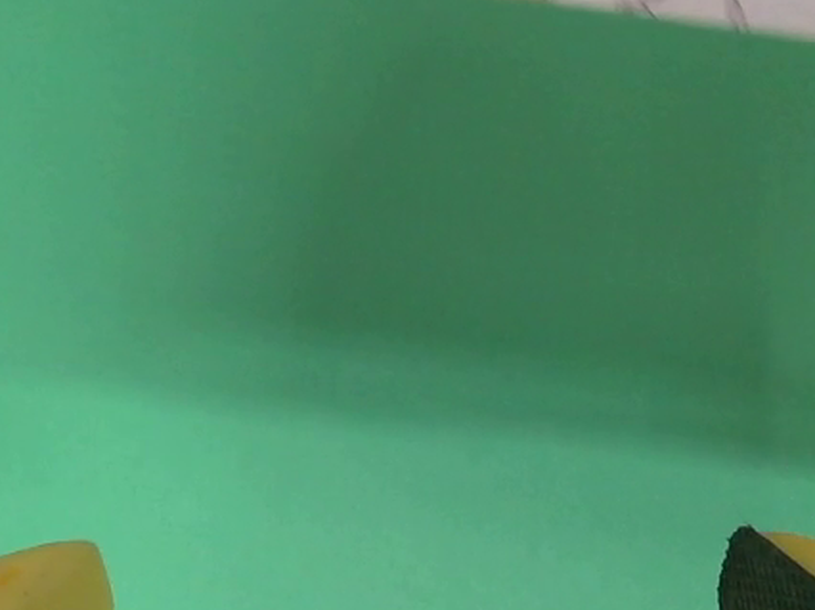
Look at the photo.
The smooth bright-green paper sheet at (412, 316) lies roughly 0.045 m from the fingertips.
